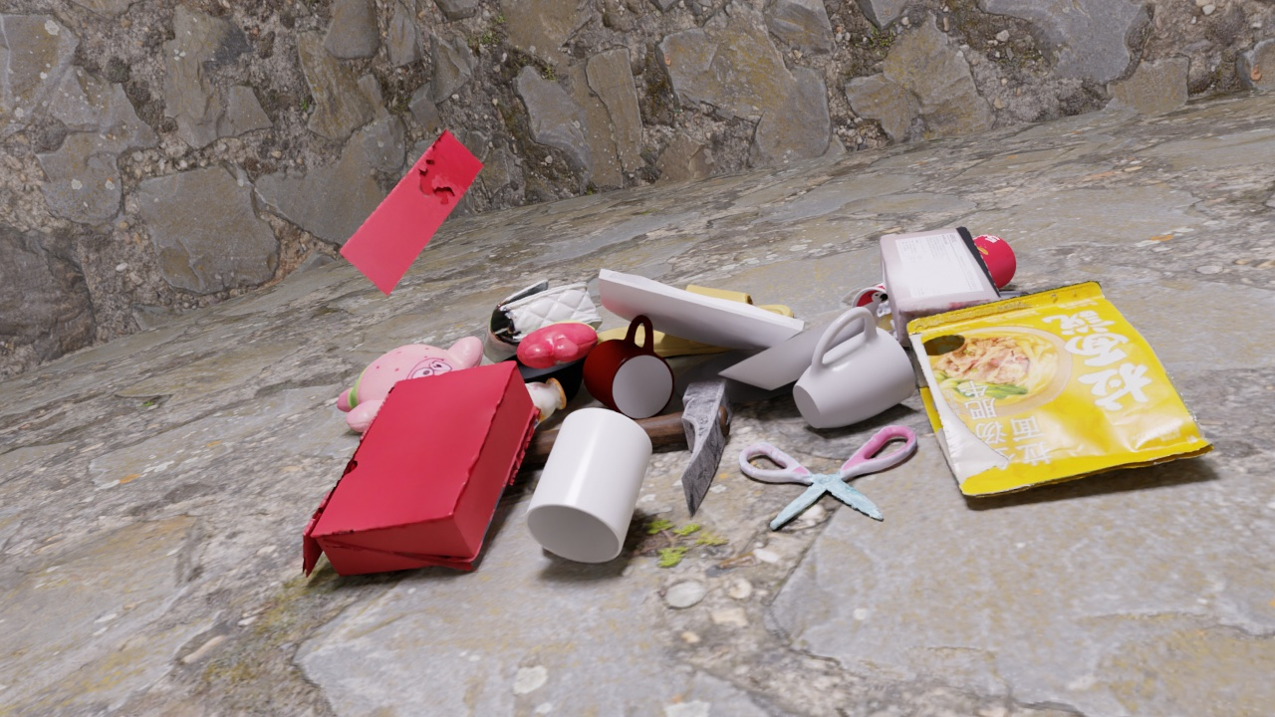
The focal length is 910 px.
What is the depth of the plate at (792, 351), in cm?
89.3
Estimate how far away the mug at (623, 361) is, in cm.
96.5
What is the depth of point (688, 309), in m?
0.936
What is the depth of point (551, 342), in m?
0.984
